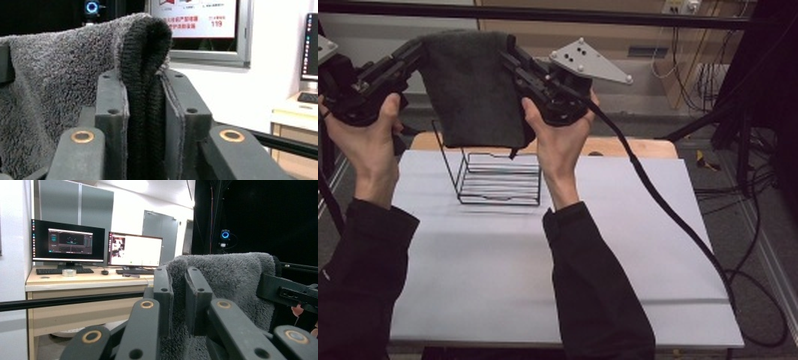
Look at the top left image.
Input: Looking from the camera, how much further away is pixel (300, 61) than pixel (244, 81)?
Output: 0.8 feet.
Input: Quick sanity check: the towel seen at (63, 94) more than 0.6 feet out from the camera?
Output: No.
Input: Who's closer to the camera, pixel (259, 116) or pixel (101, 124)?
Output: Pixel (101, 124).
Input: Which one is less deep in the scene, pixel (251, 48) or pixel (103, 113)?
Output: Pixel (103, 113).
